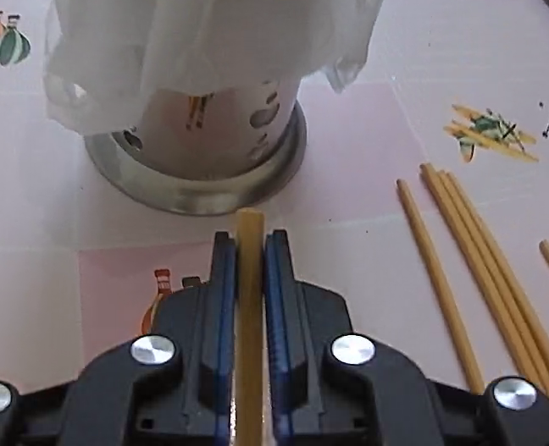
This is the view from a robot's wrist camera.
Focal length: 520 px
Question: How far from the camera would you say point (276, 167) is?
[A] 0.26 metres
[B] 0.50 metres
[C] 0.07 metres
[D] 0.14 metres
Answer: [A]

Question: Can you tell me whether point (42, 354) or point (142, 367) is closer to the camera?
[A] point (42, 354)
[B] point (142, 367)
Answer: [B]

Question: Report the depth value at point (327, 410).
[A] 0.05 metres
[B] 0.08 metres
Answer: [B]

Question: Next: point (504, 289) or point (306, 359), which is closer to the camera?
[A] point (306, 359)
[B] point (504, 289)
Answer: [A]

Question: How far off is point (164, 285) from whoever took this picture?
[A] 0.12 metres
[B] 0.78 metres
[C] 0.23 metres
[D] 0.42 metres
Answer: [C]

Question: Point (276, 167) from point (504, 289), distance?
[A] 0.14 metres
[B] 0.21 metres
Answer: [A]

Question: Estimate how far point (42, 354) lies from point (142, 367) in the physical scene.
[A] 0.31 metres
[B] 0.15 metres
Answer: [B]

